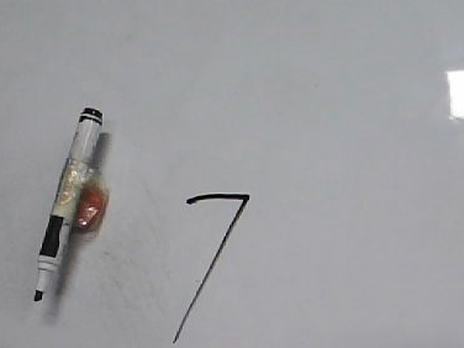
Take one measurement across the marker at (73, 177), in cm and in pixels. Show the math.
True span ≈ 13.6 cm
Edges: (35, 300), (95, 110)
Apparent span = sqrt((95 - 35)^2 + (300 - 110)^2) = 199 px
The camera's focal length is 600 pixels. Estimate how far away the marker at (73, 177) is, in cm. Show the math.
Depth = focal length * true span / apparent span = 600 * 13.6 / 199 = 41.0 cm
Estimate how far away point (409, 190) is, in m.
0.34
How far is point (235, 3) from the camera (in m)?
0.43
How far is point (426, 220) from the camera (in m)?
0.33
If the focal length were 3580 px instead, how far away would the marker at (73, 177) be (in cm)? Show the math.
Depth = focal length * true span / apparent span = 3580 * 13.6 / 199 = 244.7 cm
